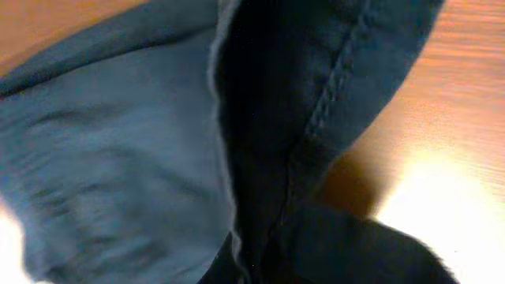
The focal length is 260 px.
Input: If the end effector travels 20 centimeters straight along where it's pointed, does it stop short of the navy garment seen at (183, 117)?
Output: No.
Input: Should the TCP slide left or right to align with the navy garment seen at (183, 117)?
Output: left
